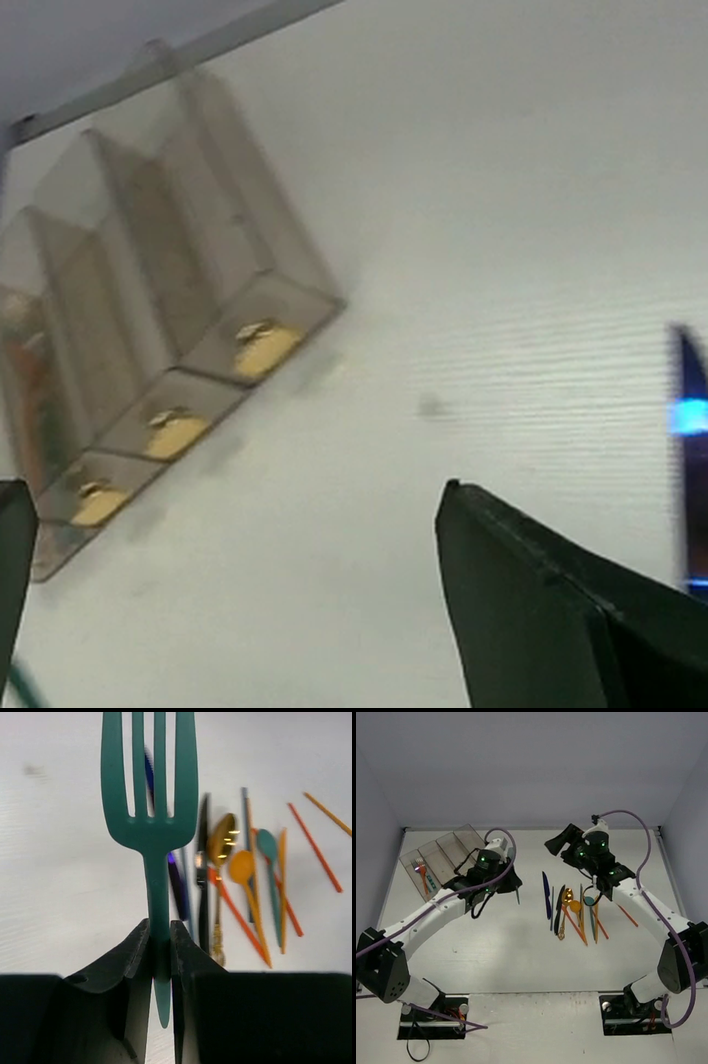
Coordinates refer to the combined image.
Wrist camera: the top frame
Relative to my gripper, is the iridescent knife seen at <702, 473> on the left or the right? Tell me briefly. I'd say right.
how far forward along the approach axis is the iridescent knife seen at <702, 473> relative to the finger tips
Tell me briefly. Something like 10.7 centimeters.
